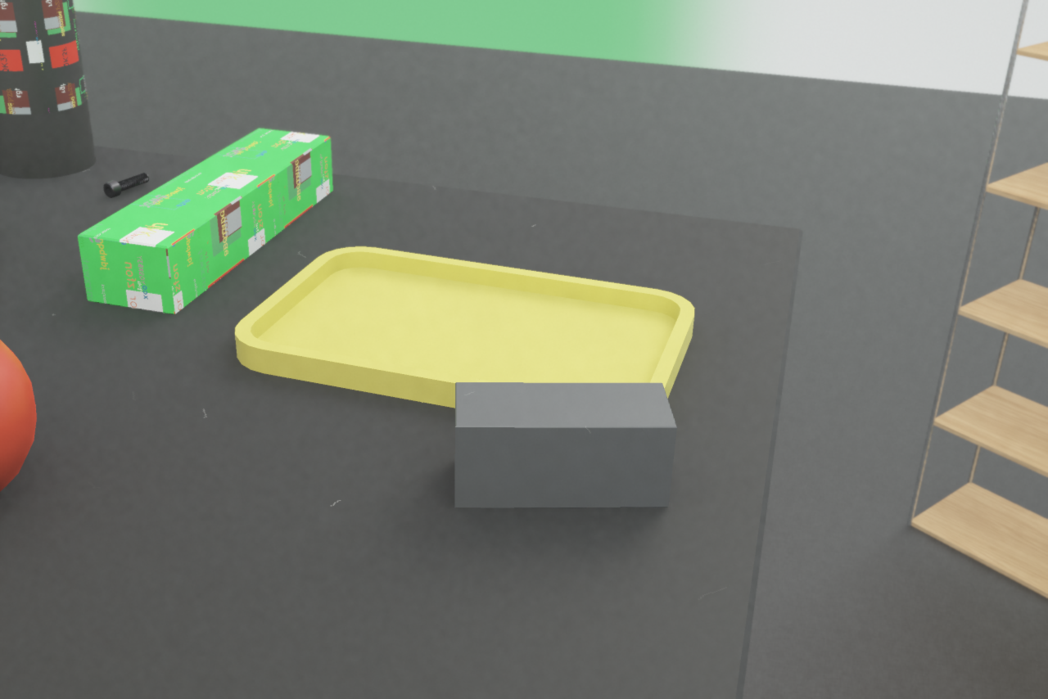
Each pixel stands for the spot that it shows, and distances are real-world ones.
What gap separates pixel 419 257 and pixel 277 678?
0.943 ft

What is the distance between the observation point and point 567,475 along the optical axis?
1.333ft

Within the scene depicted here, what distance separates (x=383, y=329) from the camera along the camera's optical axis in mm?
528

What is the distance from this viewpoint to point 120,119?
3.985m

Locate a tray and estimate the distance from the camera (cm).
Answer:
[458, 326], 53.3 cm

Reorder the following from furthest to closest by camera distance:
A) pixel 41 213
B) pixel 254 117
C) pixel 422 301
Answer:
1. pixel 254 117
2. pixel 41 213
3. pixel 422 301

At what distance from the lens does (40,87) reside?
2.234 ft

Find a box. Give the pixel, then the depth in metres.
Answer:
(205,221), 0.556 metres

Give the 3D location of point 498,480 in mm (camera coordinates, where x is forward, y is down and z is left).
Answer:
(405, 46, 9)

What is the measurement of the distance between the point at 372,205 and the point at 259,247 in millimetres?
88

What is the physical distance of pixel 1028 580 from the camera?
1.859 m

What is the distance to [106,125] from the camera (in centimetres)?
392.1

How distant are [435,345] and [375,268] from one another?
0.091 m

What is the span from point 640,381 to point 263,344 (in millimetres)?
161

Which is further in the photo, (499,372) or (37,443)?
(499,372)

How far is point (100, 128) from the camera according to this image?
3.886m

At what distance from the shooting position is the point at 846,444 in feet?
7.317

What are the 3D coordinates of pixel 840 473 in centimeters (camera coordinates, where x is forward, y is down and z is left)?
(213.7, 22.9, -58.3)
